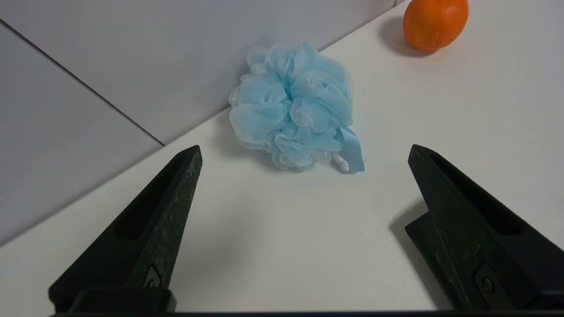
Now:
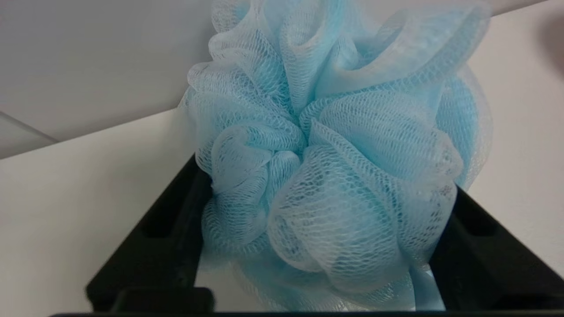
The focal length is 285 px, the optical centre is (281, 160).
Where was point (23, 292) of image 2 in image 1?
hidden
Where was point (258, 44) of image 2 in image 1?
[256, 79]
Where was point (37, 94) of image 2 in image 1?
[164, 122]
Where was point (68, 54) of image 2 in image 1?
[179, 101]
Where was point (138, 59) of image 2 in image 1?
[203, 96]
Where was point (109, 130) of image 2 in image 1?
[190, 134]
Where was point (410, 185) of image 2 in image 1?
[306, 105]
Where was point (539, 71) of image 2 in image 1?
[385, 52]
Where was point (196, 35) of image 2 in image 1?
[226, 79]
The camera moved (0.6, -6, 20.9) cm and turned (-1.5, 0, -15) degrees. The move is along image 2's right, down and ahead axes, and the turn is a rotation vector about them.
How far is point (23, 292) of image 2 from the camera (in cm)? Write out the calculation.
In image 1: hidden, so can't triangulate
Depth by eye ~ 16.5 cm
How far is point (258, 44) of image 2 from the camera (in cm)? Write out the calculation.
In image 1: (256, 79)
Lens distortion: small
Corrected for the turn = (256, 79) rotated by (1.5, 0, 15) degrees = (279, 67)
Shift in y = 67 - 44 = 23 px
Pixels from centre = 67 - 160 = -93 px
Depth = (focal length * move down - pixels from centre * move ahead) / shift = (285 * (-6) - (-93) * 20.9) / 23 = (-1710 - (-1943.7)) / 23 = 233.7 / 23 = 10.2 cm
